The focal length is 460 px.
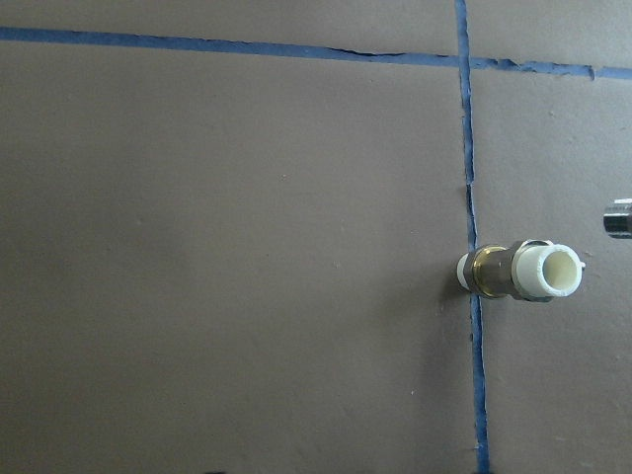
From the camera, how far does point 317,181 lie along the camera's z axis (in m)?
0.357

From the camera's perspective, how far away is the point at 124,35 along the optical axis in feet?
1.111

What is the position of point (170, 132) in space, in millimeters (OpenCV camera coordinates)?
(-108, -79, 340)

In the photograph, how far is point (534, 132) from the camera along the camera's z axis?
0.396 meters

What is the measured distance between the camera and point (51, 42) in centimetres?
32.9

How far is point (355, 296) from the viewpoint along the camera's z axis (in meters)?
0.355

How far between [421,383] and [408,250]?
0.343ft

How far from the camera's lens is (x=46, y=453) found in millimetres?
305

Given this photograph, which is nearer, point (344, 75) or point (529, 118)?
point (344, 75)

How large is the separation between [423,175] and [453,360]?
15.1 centimetres

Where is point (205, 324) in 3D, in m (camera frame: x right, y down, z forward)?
(-0.080, 0.061, 0.333)

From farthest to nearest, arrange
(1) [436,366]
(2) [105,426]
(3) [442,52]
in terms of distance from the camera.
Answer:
(3) [442,52] > (1) [436,366] > (2) [105,426]

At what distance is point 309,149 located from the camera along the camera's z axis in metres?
0.358

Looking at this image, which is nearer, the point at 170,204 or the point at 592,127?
the point at 170,204

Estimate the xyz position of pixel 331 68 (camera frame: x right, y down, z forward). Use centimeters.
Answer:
(1.2, -13.7, 36.7)

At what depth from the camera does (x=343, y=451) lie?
0.342 metres

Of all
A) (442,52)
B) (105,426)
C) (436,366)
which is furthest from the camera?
(442,52)

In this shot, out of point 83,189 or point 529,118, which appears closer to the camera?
point 83,189

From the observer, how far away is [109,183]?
329 mm

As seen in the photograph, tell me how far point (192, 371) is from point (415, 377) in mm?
169

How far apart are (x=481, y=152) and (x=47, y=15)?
349 mm

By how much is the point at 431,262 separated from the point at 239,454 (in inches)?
8.05

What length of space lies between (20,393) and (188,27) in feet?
0.939
